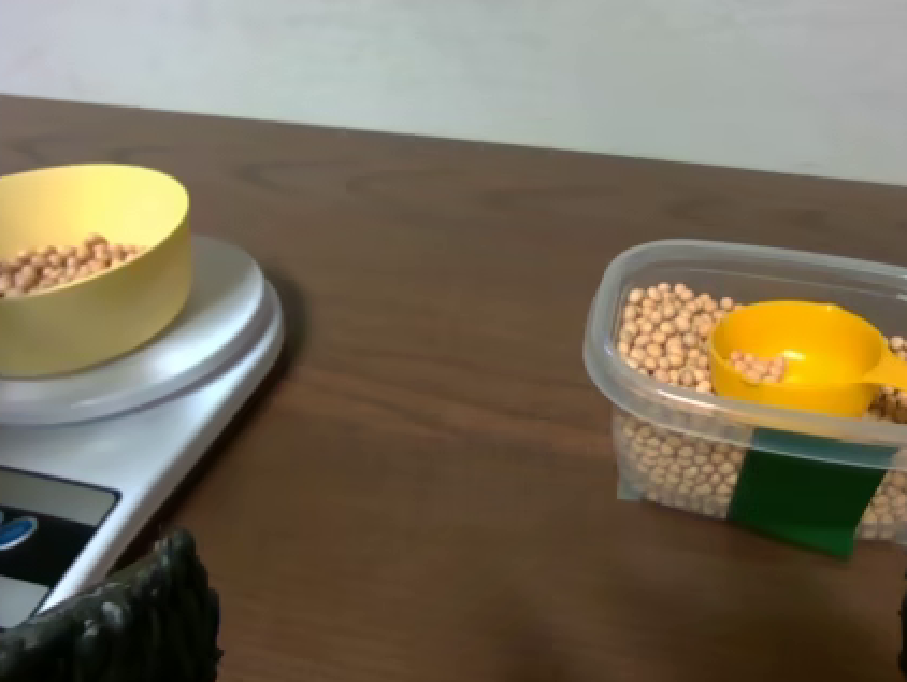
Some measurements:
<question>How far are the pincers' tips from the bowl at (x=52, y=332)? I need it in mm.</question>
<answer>It's 257 millimetres.</answer>
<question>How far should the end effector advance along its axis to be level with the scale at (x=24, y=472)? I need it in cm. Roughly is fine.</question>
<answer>Approx. 16 centimetres.</answer>
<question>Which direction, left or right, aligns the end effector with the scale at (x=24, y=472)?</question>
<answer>My answer: left.</answer>
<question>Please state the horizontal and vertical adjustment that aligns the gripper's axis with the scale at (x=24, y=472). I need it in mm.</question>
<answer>Aligning the claw with the scale at (x=24, y=472) in the end effector's frame takes 209 millimetres to the left and 87 millimetres down.</answer>
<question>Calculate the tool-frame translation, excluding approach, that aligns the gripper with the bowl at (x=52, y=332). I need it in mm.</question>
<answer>The sideways and vertical offset from the gripper's axis to the bowl at (x=52, y=332) is 190 millimetres to the left and 31 millimetres down.</answer>
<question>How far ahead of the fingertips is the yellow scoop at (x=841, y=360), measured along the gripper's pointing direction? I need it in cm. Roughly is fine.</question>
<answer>18 centimetres ahead.</answer>
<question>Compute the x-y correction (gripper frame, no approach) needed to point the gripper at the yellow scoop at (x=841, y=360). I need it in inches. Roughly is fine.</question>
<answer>Move 5 inches to the right and 2 inches down.</answer>
